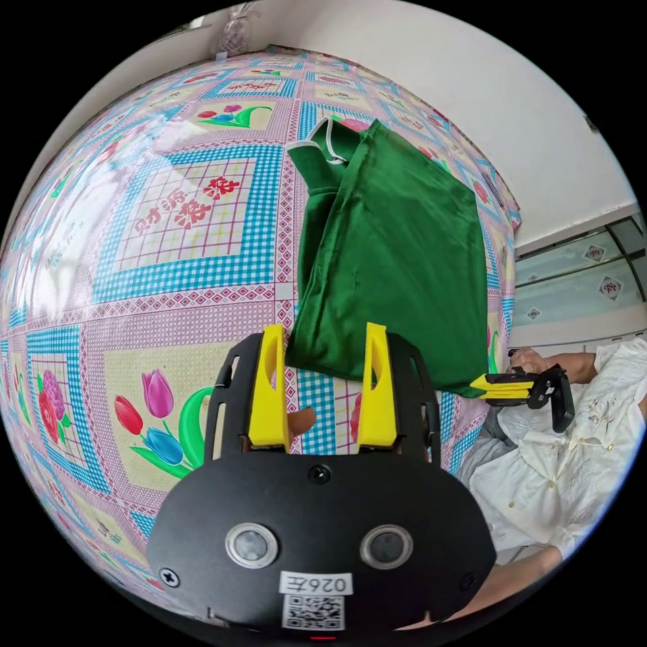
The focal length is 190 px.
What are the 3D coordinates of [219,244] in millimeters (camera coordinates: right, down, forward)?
(-143, -114, 217)

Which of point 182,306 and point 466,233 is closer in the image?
point 182,306

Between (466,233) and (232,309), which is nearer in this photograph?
(232,309)

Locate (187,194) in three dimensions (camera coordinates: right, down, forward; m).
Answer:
(-0.218, -0.213, 0.204)

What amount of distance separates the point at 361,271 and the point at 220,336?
0.203m

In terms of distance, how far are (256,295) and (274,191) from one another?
0.177 meters

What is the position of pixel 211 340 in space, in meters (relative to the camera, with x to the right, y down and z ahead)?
(-0.137, 0.012, 0.203)

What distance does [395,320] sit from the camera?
0.262m

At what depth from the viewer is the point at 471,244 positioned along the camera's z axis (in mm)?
347

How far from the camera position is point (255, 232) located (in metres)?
0.232

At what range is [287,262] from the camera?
0.789ft

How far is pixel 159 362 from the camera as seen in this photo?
0.179 metres

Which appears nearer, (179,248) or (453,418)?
(179,248)

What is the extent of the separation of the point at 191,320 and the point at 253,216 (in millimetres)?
166

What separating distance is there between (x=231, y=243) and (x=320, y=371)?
0.674 ft

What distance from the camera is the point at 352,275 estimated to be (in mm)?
252

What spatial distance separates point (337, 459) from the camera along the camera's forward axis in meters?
0.051

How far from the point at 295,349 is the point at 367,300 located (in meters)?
0.116

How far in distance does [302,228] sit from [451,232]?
1.074 feet

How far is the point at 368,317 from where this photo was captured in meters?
0.251

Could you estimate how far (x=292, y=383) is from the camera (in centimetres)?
22.2
